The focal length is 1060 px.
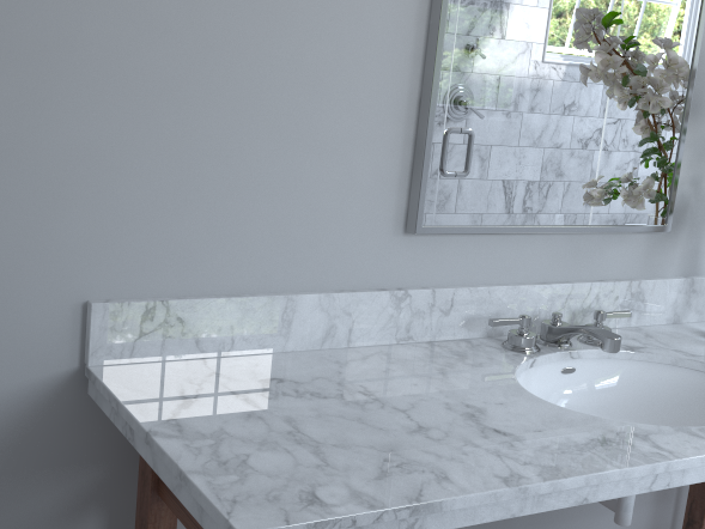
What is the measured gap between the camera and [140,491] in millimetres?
1837

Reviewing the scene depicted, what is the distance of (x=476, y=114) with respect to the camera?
2.04 metres

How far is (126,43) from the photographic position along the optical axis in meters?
1.70

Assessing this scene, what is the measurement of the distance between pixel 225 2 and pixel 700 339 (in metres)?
1.30

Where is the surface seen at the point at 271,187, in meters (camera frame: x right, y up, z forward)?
(-0.14, 0.14, 1.89)

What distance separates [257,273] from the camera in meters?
1.91

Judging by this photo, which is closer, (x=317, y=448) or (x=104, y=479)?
(x=317, y=448)

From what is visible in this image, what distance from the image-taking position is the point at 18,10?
1.60 m

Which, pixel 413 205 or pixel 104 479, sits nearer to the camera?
pixel 104 479

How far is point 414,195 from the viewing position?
2025mm

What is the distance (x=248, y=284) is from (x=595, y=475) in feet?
2.32

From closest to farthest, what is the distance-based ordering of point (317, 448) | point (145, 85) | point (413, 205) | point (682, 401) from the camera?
point (317, 448) < point (145, 85) < point (413, 205) < point (682, 401)

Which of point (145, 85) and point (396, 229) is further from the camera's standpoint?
point (396, 229)

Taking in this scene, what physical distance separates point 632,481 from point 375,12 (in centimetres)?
92

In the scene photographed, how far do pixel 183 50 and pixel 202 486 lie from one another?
29.3 inches

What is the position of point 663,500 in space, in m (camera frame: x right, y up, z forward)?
(0.78, -0.59, 2.64)

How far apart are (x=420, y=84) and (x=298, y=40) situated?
0.27 m

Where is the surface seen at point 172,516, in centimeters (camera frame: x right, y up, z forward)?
(-31, -43, 183)

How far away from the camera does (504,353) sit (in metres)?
2.09

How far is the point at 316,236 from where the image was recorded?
1956 millimetres

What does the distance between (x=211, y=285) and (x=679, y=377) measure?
1.00 metres

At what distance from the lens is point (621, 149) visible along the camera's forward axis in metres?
2.25

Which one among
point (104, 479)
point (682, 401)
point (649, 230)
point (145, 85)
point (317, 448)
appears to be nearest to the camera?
point (317, 448)
